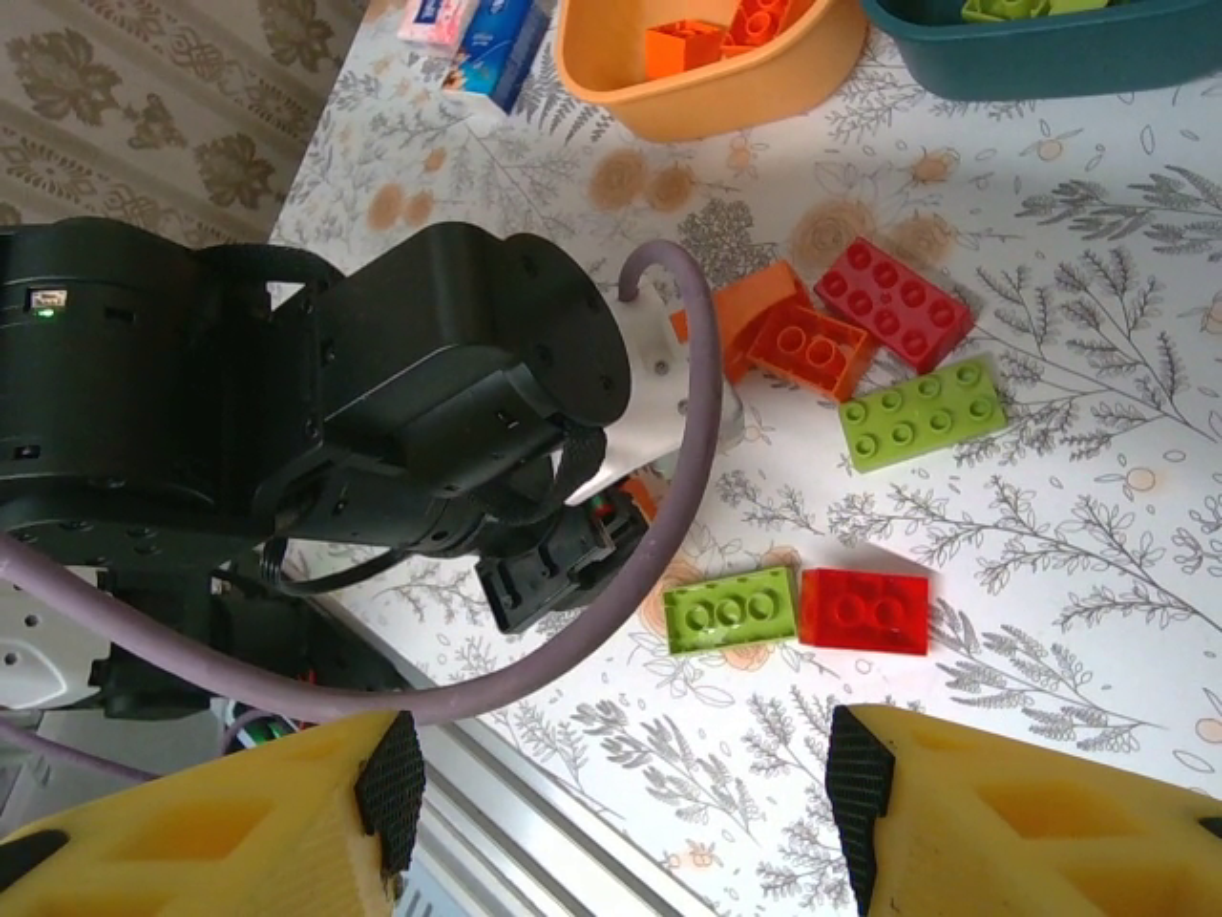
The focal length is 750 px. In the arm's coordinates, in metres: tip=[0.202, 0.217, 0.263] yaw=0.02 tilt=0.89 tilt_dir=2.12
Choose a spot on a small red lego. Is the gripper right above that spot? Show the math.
Small red lego: at (875, 612)
Going straight down, the gripper lands at: (955, 698)
Error right in the picture ≈ -0.023 m
Error up in the picture ≈ 0.034 m
Picture right, in the arm's axes = (cos(yaw), sin(yaw)) = (cos(0.02), sin(0.02)) = (1.000, 0.020)
Picture up, in the arm's axes = (-sin(yaw), cos(yaw)) = (-0.020, 1.000)
Move = error right * picture right + error up * picture up = -0.023 * (1.000, 0.020) + 0.034 * (-0.020, 1.000) = (-0.024, 0.034) m
Target = tip + move = (0.202, 0.217) + (-0.024, 0.034) = (0.178, 0.251) m
Distance to move = sqrt((-0.024)^2 + 0.034^2) = 0.042 m
Lined up (within 0.02 m)? 0.042 >= 0.02, so no
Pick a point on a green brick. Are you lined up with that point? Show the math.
Green brick: at (940, 409)
Going straight down, the gripper lands at: (955, 698)
Error right in the picture ≈ 0.012 m (measured parallel to the ground, though from here the point appears left of the landing spot)
Error up in the picture ≈ 0.116 m
Picture right, in the arm's axes = (cos(yaw), sin(yaw)) = (cos(0.02), sin(0.02)) = (1.000, 0.020)
Picture up, in the arm's axes = (-sin(yaw), cos(yaw)) = (-0.020, 1.000)
Move = error right * picture right + error up * picture up = 0.012 * (1.000, 0.020) + 0.116 * (-0.020, 1.000) = (0.010, 0.116) m
Target = tip + move = (0.202, 0.217) + (0.010, 0.116) = (0.212, 0.333) m
Distance to move = sqrt(0.010^2 + 0.116^2) = 0.116 m
Lined up (within 0.02 m)? 0.116 >= 0.02, so no
